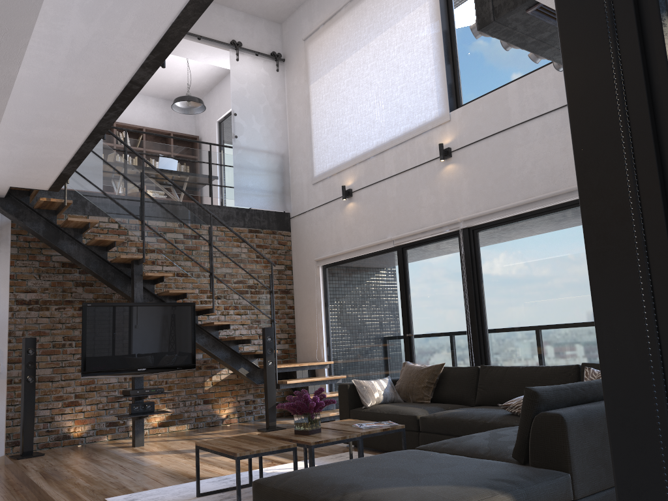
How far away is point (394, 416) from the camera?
481cm

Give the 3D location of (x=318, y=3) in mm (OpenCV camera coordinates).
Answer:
(-229, -3664, 8285)

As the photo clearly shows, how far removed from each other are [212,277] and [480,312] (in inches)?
119

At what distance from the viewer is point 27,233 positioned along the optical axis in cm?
655

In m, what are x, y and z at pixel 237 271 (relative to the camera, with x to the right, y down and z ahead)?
(-1.15, 0.14, 6.94)

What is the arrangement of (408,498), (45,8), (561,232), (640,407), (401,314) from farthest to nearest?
(401,314) > (561,232) > (45,8) > (408,498) > (640,407)

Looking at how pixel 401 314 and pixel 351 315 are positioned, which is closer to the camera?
pixel 401 314

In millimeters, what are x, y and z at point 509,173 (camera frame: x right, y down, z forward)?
(1654, -814, 5463)

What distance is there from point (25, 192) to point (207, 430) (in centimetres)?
343

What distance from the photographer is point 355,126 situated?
7.42m

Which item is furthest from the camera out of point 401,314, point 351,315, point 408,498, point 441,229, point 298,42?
point 298,42

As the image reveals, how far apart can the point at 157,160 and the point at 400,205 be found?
3353 mm

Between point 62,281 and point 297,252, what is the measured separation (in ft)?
10.4

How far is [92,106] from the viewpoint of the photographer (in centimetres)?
401

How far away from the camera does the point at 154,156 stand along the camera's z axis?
7.67m

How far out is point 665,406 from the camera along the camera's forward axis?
0.87 m

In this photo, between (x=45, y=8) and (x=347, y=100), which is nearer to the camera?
(x=45, y=8)

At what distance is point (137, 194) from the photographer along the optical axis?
6373mm

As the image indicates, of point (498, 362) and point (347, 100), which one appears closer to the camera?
point (498, 362)

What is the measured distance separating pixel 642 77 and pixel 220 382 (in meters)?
7.25

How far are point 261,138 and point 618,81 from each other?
309 inches

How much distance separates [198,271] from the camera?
665cm

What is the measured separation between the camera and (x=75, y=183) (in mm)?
6009
